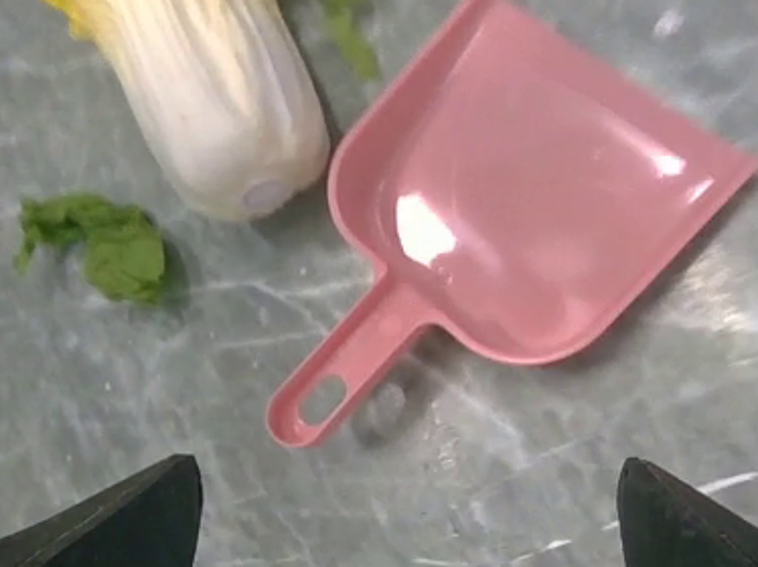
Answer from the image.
[INFO] the dustpan camera distance (centimetres): 34
[INFO] remaining stroke from the jaw tips to the thin pink handle (centimetres): 14
[INFO] the dustpan offset left or right of the gripper (centimetres; positive means right): 4
[INFO] L/R of the thin pink handle w.r.t. gripper: left
